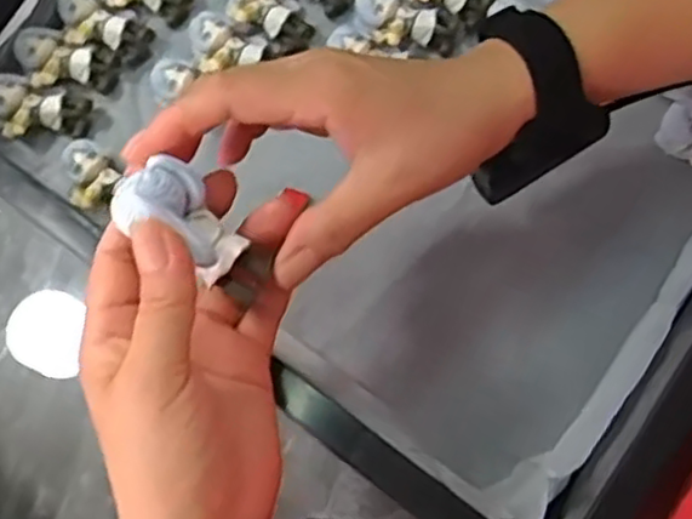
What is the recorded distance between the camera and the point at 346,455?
329 millimetres

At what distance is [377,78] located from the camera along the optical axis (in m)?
0.306

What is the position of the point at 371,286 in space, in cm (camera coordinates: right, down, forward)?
(1.4, 1.5, 43.4)

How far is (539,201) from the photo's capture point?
0.452 metres

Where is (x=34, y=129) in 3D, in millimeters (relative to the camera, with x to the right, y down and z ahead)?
(-185, -78, 480)

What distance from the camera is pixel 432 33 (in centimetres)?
48.0

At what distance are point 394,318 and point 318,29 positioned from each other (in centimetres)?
19.5

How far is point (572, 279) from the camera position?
1.428ft

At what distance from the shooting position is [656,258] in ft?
1.416

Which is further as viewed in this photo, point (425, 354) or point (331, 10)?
point (331, 10)

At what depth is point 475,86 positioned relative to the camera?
0.319 m

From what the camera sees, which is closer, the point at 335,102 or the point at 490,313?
the point at 335,102

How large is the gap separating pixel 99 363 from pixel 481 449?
217mm

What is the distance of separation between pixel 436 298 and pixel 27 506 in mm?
241

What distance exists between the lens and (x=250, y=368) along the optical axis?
312mm

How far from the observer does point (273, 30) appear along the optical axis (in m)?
0.493

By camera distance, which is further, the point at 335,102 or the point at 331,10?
the point at 331,10

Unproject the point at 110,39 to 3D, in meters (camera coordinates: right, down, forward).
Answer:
(-0.145, -0.136, 0.496)

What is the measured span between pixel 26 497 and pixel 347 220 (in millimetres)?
246

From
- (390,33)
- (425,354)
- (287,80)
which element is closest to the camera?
(287,80)

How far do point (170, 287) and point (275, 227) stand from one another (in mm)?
53

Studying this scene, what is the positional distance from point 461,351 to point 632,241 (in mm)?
114

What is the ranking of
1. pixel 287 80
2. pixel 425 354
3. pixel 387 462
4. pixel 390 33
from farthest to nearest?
pixel 390 33
pixel 425 354
pixel 387 462
pixel 287 80
